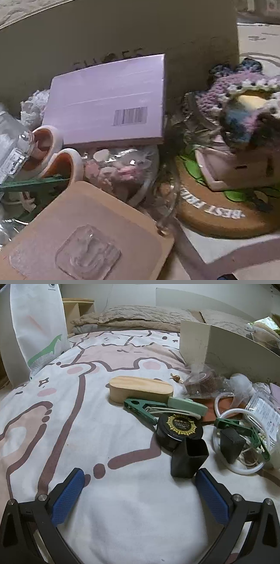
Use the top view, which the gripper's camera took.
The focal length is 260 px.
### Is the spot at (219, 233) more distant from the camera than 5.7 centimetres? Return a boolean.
true

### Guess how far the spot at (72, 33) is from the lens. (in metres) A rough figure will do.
around 0.21 metres

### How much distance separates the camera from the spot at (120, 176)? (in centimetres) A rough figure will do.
around 15 centimetres

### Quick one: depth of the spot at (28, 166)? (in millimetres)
around 163 millimetres

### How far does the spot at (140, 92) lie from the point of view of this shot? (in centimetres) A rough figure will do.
around 17 centimetres

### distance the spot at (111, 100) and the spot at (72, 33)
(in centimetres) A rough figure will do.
around 9 centimetres

